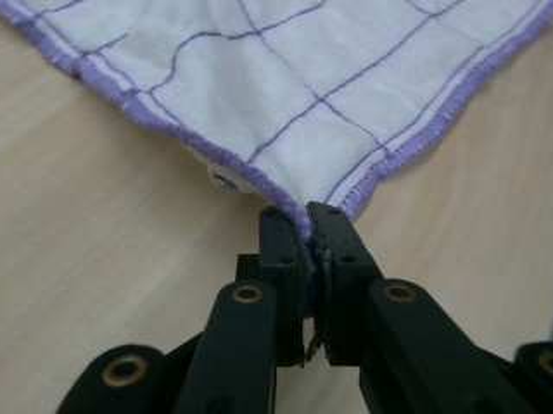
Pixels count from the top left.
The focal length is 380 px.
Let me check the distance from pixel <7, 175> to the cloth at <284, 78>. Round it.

0.11 meters

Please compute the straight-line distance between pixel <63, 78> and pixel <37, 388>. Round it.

0.12 meters

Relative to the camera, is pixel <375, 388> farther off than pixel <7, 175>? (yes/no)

no

